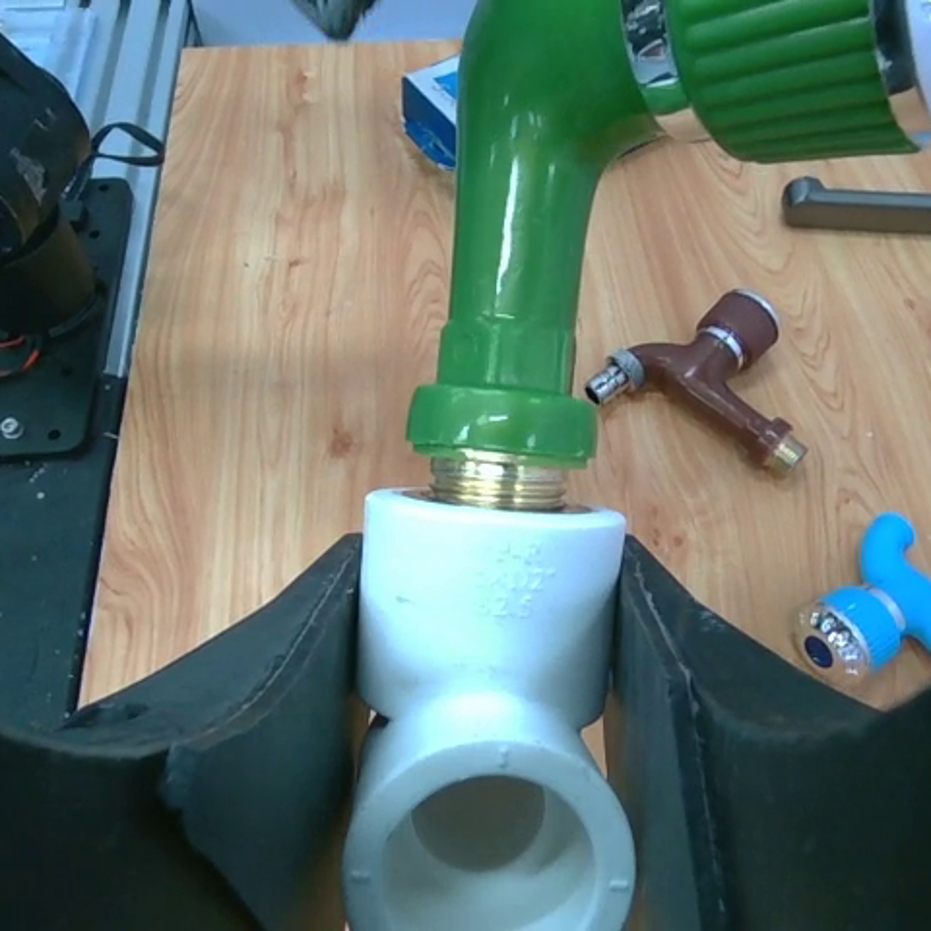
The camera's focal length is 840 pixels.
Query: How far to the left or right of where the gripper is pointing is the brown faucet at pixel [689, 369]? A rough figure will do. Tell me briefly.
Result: From here, 112 mm right.
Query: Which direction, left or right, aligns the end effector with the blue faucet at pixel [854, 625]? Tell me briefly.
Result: Right, judging by the image.
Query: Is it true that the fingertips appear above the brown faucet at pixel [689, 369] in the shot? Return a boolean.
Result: False.
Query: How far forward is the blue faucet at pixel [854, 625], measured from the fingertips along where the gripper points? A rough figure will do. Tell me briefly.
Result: 89 mm ahead.
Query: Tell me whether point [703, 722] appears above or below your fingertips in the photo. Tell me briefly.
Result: In the photo, point [703, 722] is below the fingertips.
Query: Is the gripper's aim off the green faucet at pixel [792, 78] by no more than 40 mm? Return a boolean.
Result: False
